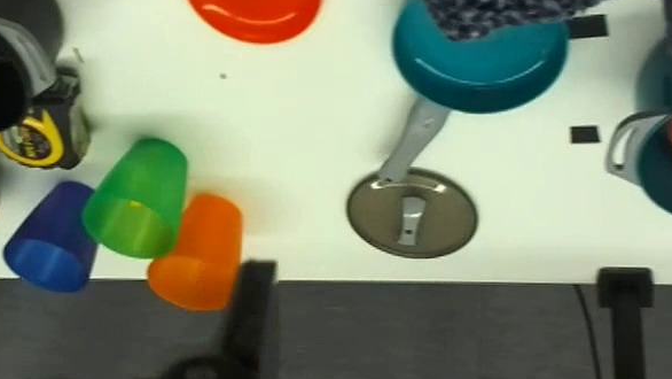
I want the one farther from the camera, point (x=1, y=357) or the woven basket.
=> not in the image
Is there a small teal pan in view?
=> yes
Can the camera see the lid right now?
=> yes
